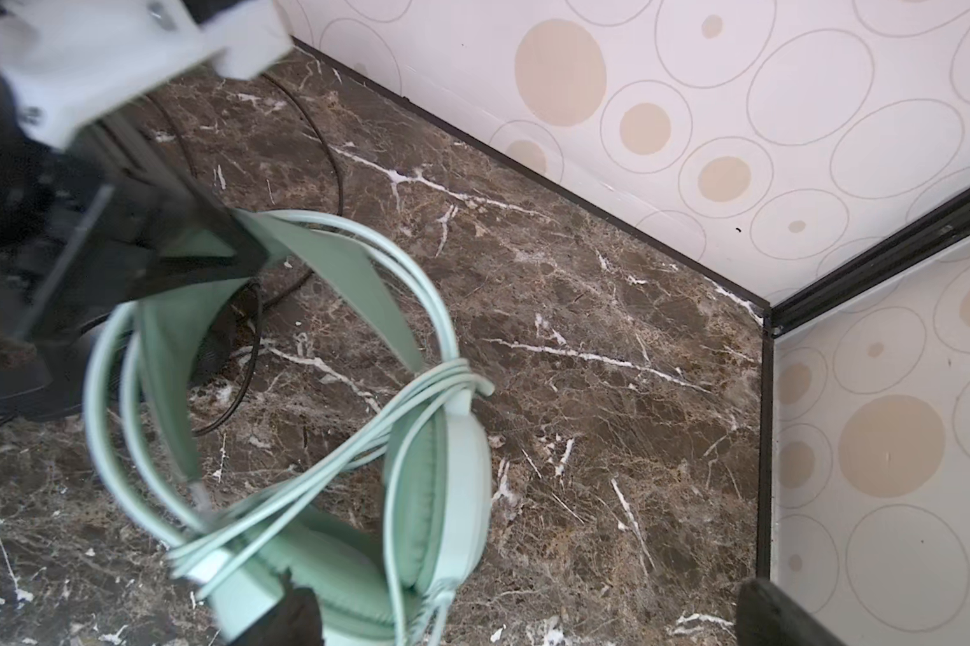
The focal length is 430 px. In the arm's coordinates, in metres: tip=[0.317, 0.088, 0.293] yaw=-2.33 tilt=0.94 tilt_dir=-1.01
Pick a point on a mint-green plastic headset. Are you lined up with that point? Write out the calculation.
Mint-green plastic headset: pixel (386, 584)
Spot straight below the gripper: (444, 590)
Gap right in the picture ≈ -0.025 m
Gap up in the picture ≈ 0.002 m
Picture right, in the arm's axes = (cos(yaw), sin(yaw)) = (cos(-2.33), sin(-2.33)) = (-0.688, -0.725)
Picture up, in the arm's axes = (-sin(yaw), cos(yaw)) = (0.725, -0.688)
Move = gap right × picture right + gap up × picture up = -0.025 × (-0.688, -0.725) + 0.002 × (0.725, -0.688) = (0.019, 0.017) m
New position = tip + move = (0.317, 0.088) + (0.019, 0.017) = (0.336, 0.105) m
Distance to move = √(0.019² + 0.017²) = 0.025 m
Lined up (within 0.02 m)? 0.025 ≥ 0.02, so no
